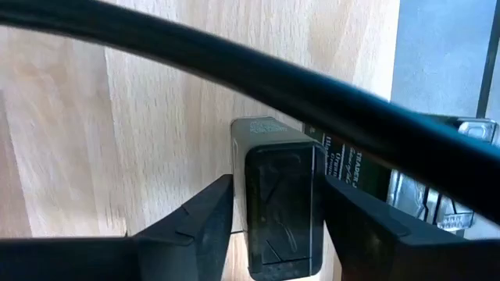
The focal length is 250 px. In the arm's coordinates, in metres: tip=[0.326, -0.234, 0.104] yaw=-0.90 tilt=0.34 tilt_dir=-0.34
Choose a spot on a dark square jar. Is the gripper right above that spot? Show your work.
Dark square jar: at (280, 198)
Where the gripper would land: (279, 184)
Gap right in the image ~ -0.006 m
Gap up in the image ~ -0.001 m
Image right, in the arm's axes = (cos(yaw), sin(yaw)) = (cos(-0.90), sin(-0.90)) = (0.622, -0.783)
Image up, in the arm's axes = (-sin(yaw), cos(yaw)) = (0.783, 0.622)
Move = gap right * image right + gap up * image up = -0.006 * (0.622, -0.783) + (-0.001) * (0.783, 0.622) = (-0.005, 0.004) m
Target = tip + move = (0.326, -0.234) + (-0.005, 0.004) = (0.321, -0.230) m
Distance to move = sqrt((-0.005)**2 + 0.004**2) = 0.006 m
Lined up (within 0.02 m)? 0.006 < 0.02, so yes
